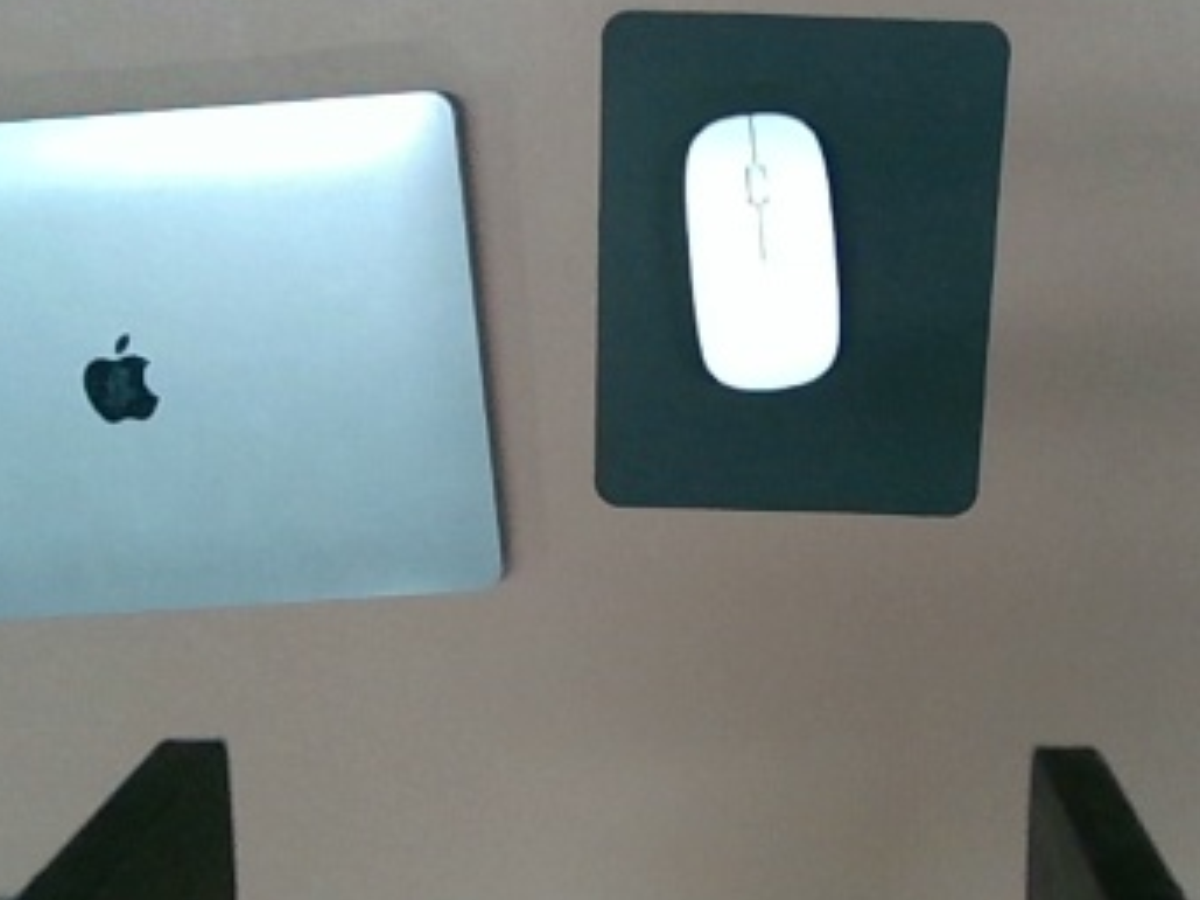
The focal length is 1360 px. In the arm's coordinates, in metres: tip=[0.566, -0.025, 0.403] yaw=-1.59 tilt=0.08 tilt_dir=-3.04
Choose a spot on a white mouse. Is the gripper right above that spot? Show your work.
White mouse: pixel (760, 215)
Where the gripper would land: (680, 290)
Gap right in the image ≈ 0.032 m
Gap up in the image ≈ 0.034 m
Image right, in the arm's axes = (cos(yaw), sin(yaw)) = (cos(-1.59), sin(-1.59)) = (-0.019, -1.000)
Image up, in the arm's axes = (-sin(yaw), cos(yaw)) = (1.000, -0.019)
Move = gap right × image right + gap up × image up = 0.032 × (-0.019, -1.000) + 0.034 × (1.000, -0.019) = (0.033, -0.033) m
New position = tip + move = (0.566, -0.025) + (0.033, -0.033) = (0.599, -0.058) m
Distance to move = √(0.033² + (-0.033)²) = 0.047 m
Lined up (within 0.02 m)? 0.047 ≥ 0.02, so no
